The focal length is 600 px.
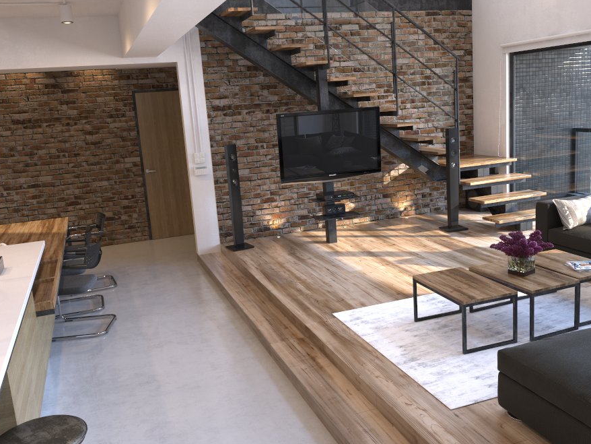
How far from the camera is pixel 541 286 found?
383 centimetres

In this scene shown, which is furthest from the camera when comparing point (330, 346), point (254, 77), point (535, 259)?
point (254, 77)

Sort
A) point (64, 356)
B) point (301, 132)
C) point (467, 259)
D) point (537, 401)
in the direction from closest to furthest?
point (537, 401), point (64, 356), point (467, 259), point (301, 132)

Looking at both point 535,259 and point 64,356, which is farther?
point 64,356

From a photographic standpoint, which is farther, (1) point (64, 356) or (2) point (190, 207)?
(2) point (190, 207)

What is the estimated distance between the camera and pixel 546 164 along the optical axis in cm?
703

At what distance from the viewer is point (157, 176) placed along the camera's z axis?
864cm

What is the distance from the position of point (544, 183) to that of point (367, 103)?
2.39 metres

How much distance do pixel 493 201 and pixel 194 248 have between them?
386 centimetres

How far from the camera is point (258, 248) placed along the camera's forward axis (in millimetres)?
6886

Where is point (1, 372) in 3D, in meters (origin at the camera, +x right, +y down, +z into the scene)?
(-1.12, 0.57, 2.31)

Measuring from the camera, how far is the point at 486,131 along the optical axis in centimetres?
794

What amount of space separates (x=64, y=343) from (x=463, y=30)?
618 cm

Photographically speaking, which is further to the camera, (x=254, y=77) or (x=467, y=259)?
(x=254, y=77)

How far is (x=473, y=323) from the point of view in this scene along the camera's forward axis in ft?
13.8

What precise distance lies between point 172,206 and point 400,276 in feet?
14.4

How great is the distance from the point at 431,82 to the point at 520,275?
11.0 feet

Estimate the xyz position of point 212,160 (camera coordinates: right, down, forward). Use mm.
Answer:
(-982, -733, 7094)

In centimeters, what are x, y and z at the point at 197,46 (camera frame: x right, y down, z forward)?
(-111, -200, 683)

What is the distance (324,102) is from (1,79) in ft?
14.2

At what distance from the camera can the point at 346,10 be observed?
6322 millimetres

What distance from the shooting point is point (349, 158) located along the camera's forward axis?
6.63 m

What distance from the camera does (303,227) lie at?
7.62m
